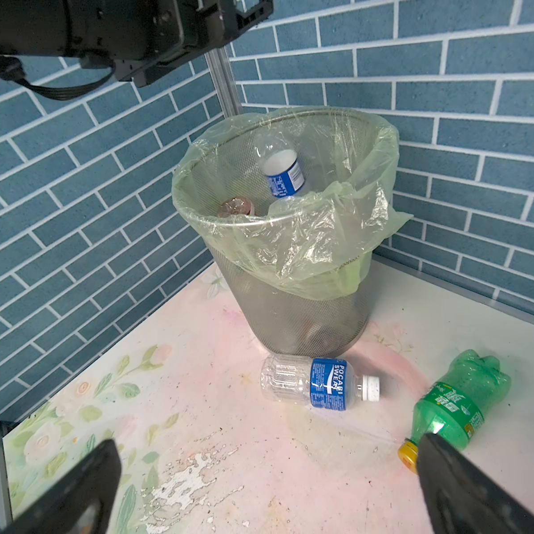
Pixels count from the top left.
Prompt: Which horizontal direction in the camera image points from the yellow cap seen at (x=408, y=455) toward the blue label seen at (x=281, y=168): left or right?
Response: left

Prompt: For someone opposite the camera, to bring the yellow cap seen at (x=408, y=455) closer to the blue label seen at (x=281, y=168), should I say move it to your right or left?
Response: right

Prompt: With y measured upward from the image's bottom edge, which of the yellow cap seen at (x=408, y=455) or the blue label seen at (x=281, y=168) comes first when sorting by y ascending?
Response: the yellow cap

